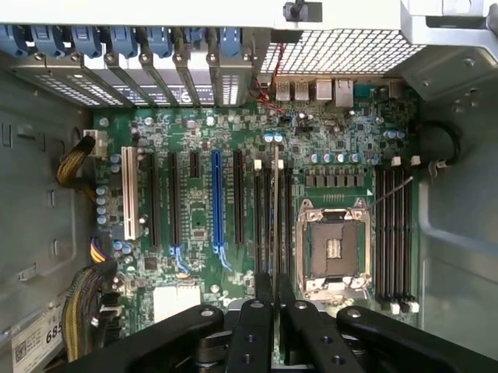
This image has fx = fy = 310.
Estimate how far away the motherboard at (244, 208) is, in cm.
30.8
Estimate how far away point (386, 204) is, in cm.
31.0
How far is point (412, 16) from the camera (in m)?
0.169
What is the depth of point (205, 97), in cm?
26.3
